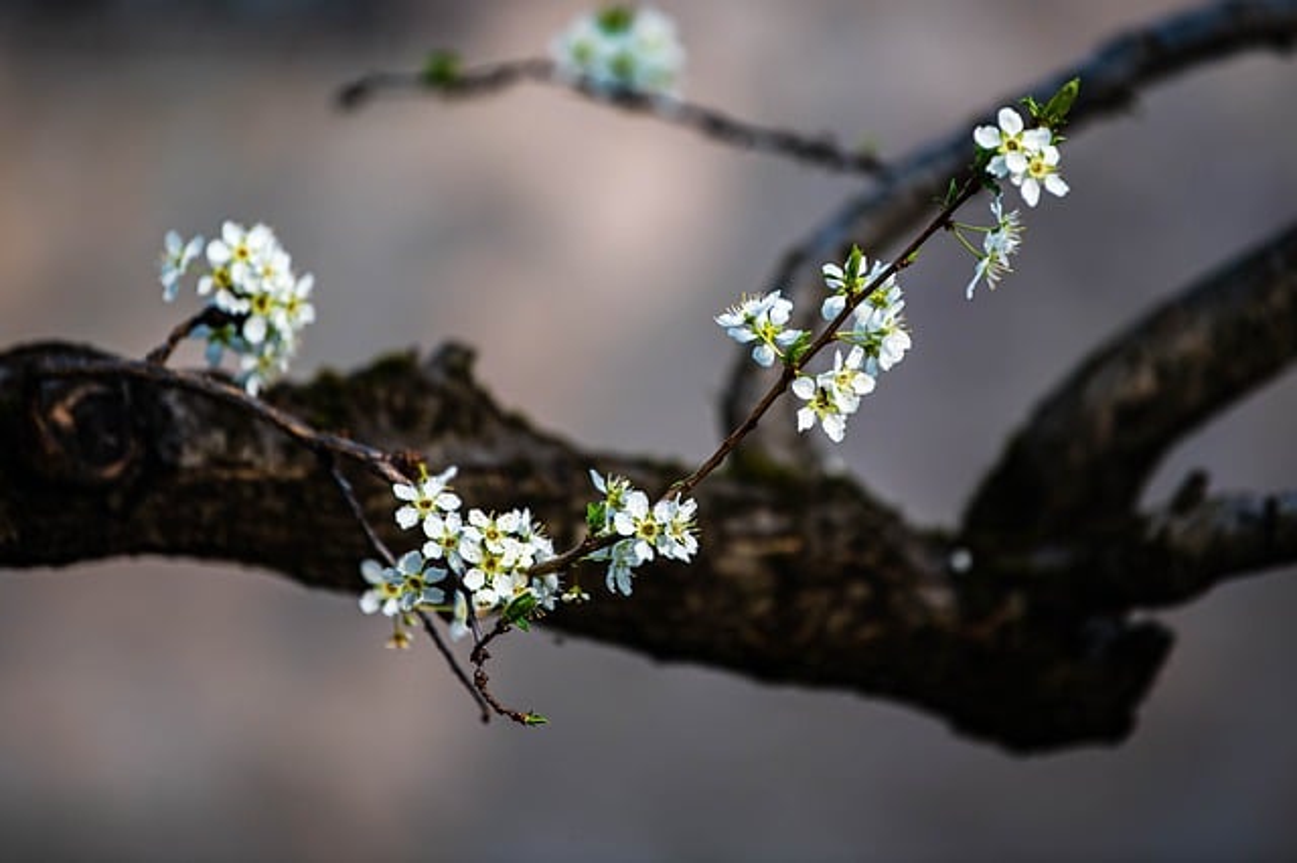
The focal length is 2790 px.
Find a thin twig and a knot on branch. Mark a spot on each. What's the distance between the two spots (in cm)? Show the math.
Thin twig: pixel (236, 400), depth ≈ 91.4 cm
Knot on branch: pixel (84, 432), depth ≈ 95.7 cm
Gap in the image plane ≈ 6.0 cm
Depth gap = 95.7 − 91.4 = 4.3 cm
Straight-line distance = √(gap in the image plane² + depth gap²) = √(6.0² + 4.3²) = 7.4 cm
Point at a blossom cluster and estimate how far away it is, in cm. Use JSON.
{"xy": [1020, 173], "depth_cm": 78.4}
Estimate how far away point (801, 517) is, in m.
1.115
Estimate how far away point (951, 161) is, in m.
1.371
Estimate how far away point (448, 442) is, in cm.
104.6
